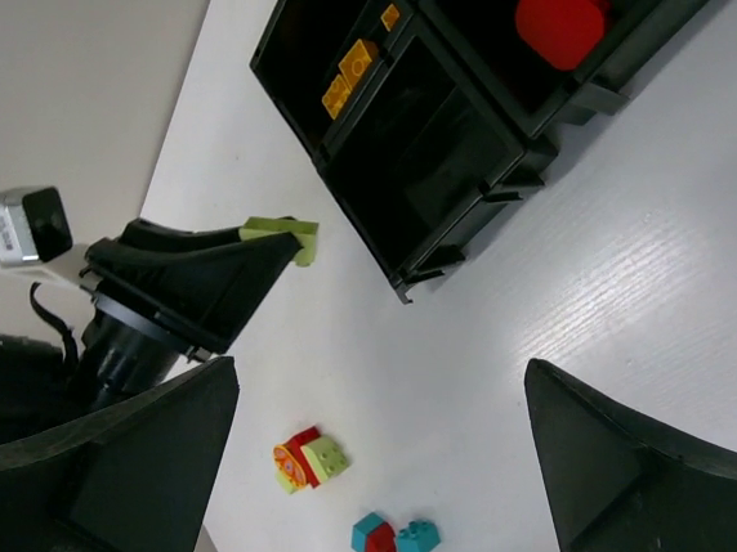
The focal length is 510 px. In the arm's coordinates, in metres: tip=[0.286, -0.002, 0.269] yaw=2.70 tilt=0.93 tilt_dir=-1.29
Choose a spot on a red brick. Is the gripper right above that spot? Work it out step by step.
Red brick: at (562, 28)
Spot straight below the gripper: (649, 270)
Gap right in the picture ≈ -0.050 m
Gap up in the picture ≈ 0.146 m
Picture right, in the arm's axes = (cos(yaw), sin(yaw)) = (cos(2.70), sin(2.70)) = (-0.904, 0.427)
Picture up, in the arm's axes = (-sin(yaw), cos(yaw)) = (-0.427, -0.904)
Move = gap right × picture right + gap up × picture up = -0.050 × (-0.904, 0.427) + 0.146 × (-0.427, -0.904) = (-0.017, -0.153) m
Goal = tip + move = (0.286, -0.002) + (-0.017, -0.153) = (0.269, -0.155) m
Length of the move = √((-0.017)² + (-0.153)²) = 0.154 m
Lined up (within 0.02 m)? 0.154 ≥ 0.02, so no
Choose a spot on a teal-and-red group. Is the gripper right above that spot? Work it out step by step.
Teal-and-red group: at (394, 541)
Spot straight below the gripper: (649, 270)
Gap right in the picture ≈ -0.203 m
Gap up in the picture ≈ -0.294 m
Picture right, in the arm's axes = (cos(yaw), sin(yaw)) = (cos(2.70), sin(2.70)) = (-0.904, 0.427)
Picture up, in the arm's axes = (-sin(yaw), cos(yaw)) = (-0.427, -0.904)
Move = gap right × picture right + gap up × picture up = -0.203 × (-0.904, 0.427) + (-0.294) × (-0.427, -0.904) = (0.309, 0.179) m
Goal = tip + move = (0.286, -0.002) + (0.309, 0.179) = (0.595, 0.177) m
Length of the move = √(0.309² + 0.179²) = 0.357 m
Lined up (within 0.02 m)? 0.357 ≥ 0.02, so no
